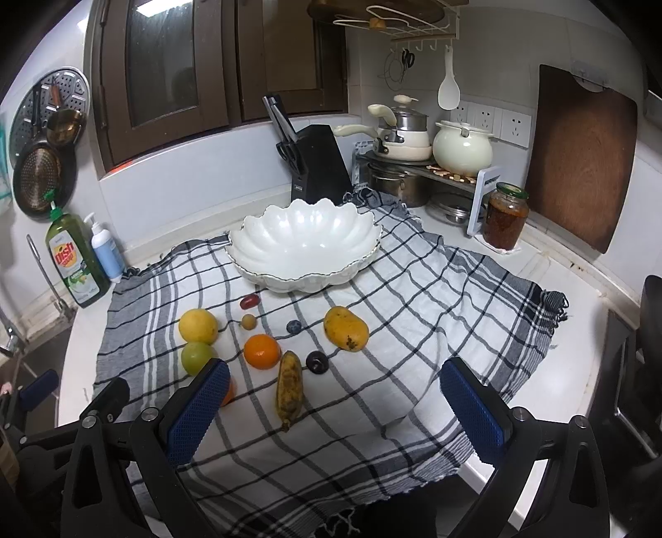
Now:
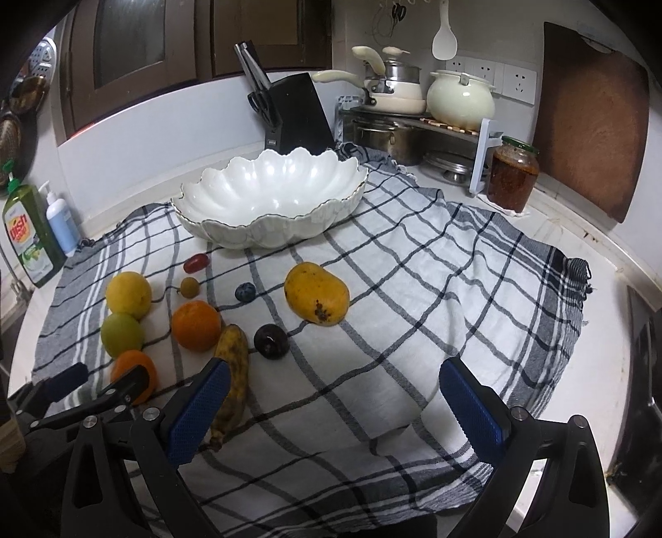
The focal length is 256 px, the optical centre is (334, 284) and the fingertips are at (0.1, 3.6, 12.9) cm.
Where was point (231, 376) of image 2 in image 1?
[292, 385]
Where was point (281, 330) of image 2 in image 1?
[323, 354]
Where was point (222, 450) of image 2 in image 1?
[288, 433]
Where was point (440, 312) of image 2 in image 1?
[431, 341]
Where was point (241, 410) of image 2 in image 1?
[300, 406]
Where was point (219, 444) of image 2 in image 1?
[288, 427]
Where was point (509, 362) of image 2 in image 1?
[479, 376]
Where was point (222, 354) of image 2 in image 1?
[286, 371]
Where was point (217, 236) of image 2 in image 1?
[271, 285]
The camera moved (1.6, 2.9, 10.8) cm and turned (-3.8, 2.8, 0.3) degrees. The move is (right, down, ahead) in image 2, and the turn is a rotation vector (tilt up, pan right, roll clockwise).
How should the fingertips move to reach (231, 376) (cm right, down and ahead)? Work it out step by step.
In image 1: (292, 385)
Lens distortion: too large to triangulate
Estimated depth ≈ 16.3 cm
Right of the camera ≈ -7.3 cm
Down from the camera ≈ 6.6 cm
Offset = (right, down, depth) - fingertips = (-7.3, 6.6, 16.3) - (0.1, 3.6, 12.9) = (-7.4, 3.0, 3.4) cm
Would the fingertips close on that exact spot? no
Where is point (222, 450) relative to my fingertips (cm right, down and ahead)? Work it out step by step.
In image 1: (288, 433)
Lens distortion: too large to triangulate
Estimated depth ≈ 14.1 cm
Right of the camera ≈ -8.0 cm
Down from the camera ≈ 11.9 cm
Offset = (right, down, depth) - fingertips = (-8.0, 11.9, 14.1) - (0.1, 3.6, 12.9) = (-8.1, 8.3, 1.2) cm
Would the fingertips close on that exact spot? no
